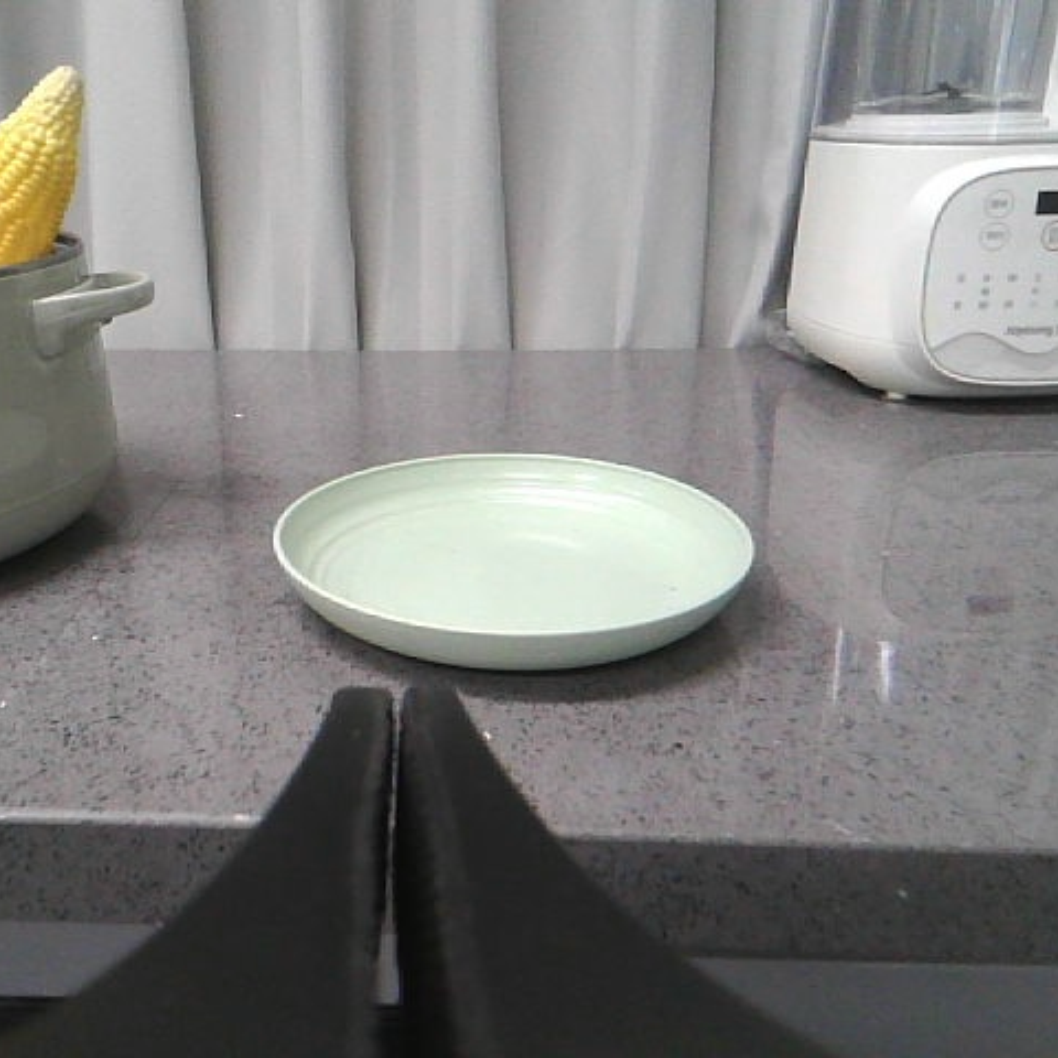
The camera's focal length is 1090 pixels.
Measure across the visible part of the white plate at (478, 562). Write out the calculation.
Real size ≈ 18.4 cm
Edge pixels: (281, 562), (750, 562)
Size in the image = 750 − 281 = 469 px
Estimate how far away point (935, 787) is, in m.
0.334
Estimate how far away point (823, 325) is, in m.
0.763
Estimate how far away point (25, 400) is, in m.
0.459
